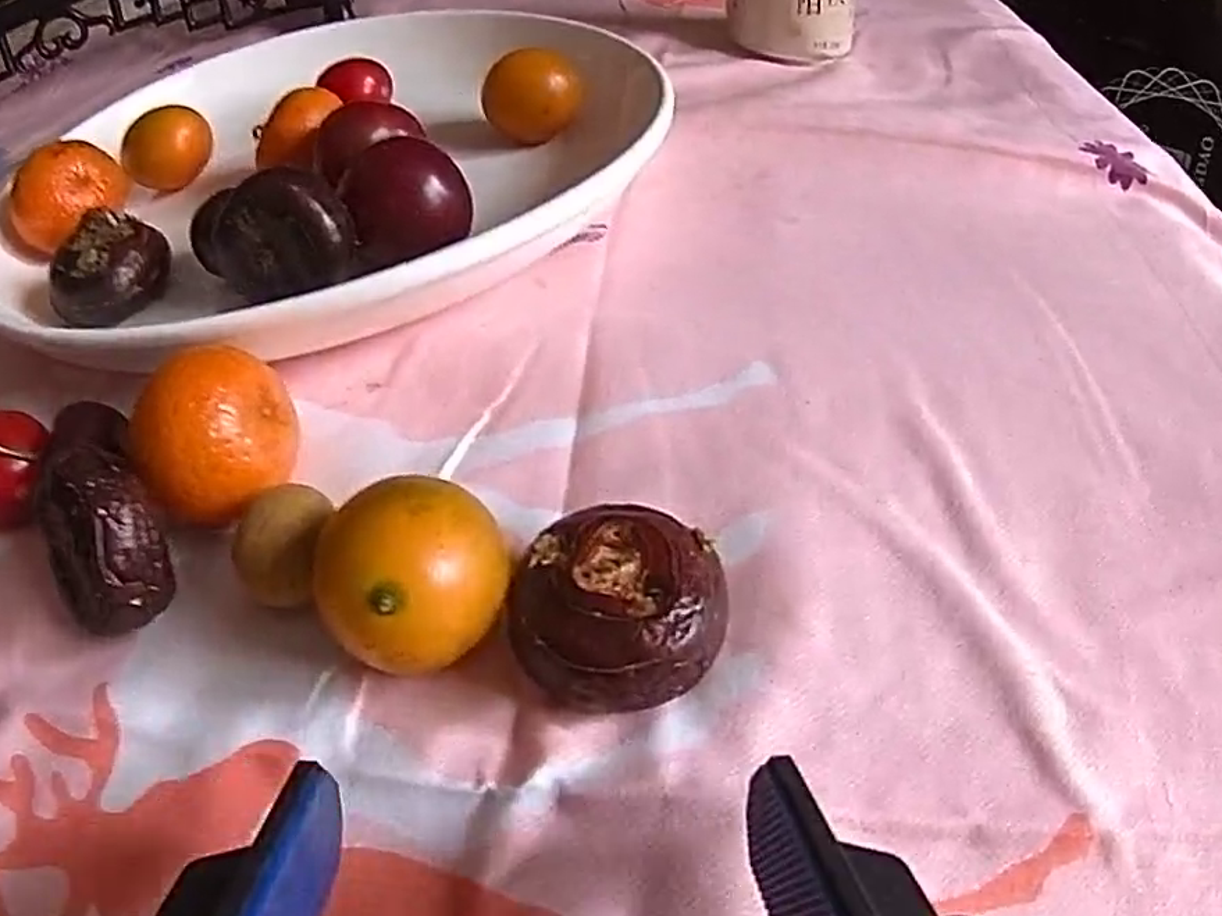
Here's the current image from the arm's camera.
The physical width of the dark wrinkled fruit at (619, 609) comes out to 3.9 cm.
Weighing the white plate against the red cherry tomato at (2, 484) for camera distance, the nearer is the red cherry tomato.
